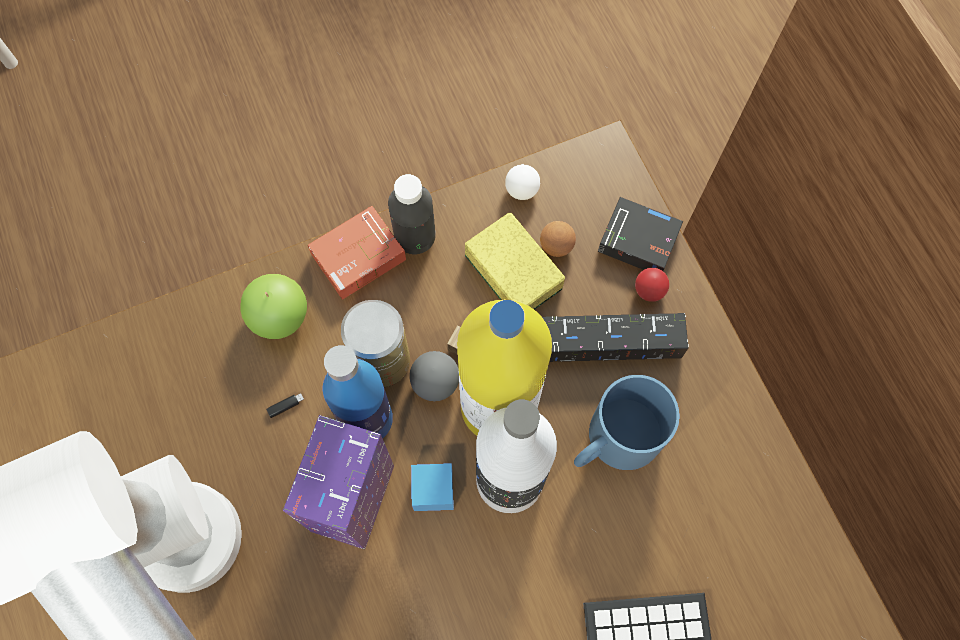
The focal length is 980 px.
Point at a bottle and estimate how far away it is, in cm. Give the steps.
Position in the image: (501, 359)
Endpoints: (459, 369), (547, 364)
Span in pixels = √((547 - 459)² + (369 - 364)²) = 88 px
Physical span ≈ 8.1 cm
Distance = focal length × physical span / span in pixels = 980 × 8.1 / 88 = 90.2 cm
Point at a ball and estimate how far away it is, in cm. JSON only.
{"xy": [522, 182], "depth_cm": 117.2}
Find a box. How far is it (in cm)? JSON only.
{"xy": [340, 482], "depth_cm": 92.7}
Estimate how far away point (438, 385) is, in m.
1.079
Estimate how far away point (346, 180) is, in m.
2.007
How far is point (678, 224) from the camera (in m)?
1.170
